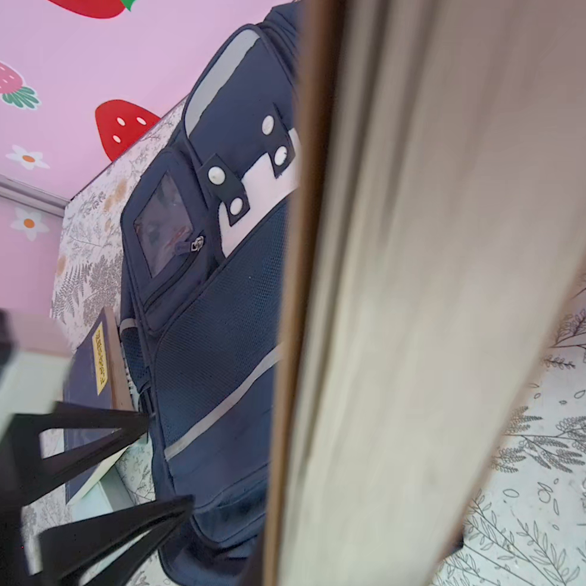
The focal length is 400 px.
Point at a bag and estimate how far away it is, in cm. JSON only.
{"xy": [203, 215], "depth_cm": 37.4}
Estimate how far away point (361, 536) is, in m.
0.066
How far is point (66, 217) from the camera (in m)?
0.774
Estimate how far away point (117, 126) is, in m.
0.656
